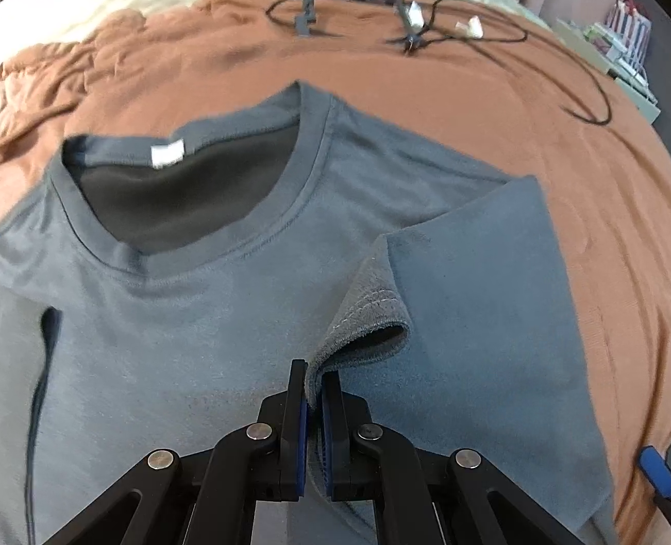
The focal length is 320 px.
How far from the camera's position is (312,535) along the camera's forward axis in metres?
0.11

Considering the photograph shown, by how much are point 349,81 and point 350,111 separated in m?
0.04

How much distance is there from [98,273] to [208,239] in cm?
7.3

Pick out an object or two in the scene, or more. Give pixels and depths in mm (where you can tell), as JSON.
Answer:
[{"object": "bedside shelf", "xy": [627, 63]}, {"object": "grey-blue T-shirt", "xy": [184, 319], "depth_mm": 147}, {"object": "brown blanket", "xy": [565, 135]}]

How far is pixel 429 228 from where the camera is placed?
7.00 inches

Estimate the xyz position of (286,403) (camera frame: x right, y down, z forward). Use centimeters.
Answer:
(-1.4, 3.9, 8.8)

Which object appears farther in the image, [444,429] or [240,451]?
[444,429]

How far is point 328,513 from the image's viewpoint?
0.374 ft

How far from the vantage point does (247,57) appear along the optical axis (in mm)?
201

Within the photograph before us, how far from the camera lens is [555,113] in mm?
217

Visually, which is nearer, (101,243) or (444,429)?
(444,429)

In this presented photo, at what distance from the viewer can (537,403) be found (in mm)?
138

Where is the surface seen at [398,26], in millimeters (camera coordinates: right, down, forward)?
(69, -248, 245)

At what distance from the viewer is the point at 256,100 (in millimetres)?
186

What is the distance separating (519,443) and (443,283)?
9.9 centimetres

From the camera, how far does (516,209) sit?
184 millimetres

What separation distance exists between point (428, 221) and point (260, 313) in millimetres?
105

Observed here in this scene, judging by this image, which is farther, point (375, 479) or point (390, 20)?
point (390, 20)
